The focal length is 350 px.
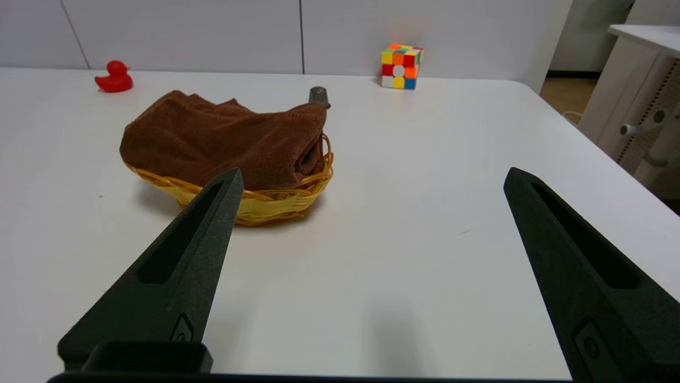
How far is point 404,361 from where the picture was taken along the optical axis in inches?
7.65

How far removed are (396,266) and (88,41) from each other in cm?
70.4

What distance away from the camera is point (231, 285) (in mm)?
240

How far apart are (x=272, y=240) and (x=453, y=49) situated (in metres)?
0.49

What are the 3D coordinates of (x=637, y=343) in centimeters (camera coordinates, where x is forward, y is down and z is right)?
(6.1, 2.7, 5.3)

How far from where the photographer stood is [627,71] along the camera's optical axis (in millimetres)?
1052

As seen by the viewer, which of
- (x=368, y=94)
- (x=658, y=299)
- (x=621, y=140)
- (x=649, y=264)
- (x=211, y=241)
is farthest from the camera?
(x=621, y=140)

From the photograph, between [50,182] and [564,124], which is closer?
[50,182]

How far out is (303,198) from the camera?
260 mm

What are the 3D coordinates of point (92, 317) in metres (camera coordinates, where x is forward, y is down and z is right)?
(0.064, 0.023, -0.047)

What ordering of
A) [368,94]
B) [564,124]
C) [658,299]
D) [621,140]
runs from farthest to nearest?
[621,140] > [368,94] > [564,124] > [658,299]

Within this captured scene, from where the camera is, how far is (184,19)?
0.59m

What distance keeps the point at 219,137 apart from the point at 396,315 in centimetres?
18.2

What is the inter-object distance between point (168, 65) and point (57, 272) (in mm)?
497

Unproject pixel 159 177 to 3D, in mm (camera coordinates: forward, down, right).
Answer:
(263, -13, -141)

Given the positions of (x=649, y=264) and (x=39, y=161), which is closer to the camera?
(x=649, y=264)

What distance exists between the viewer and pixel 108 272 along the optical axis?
0.26 metres

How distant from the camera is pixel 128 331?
0.06m

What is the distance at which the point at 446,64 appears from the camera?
603 millimetres

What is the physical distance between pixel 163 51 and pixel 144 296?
0.69 meters

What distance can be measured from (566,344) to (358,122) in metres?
0.41

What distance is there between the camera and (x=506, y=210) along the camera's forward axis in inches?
12.13

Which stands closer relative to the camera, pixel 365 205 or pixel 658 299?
pixel 658 299
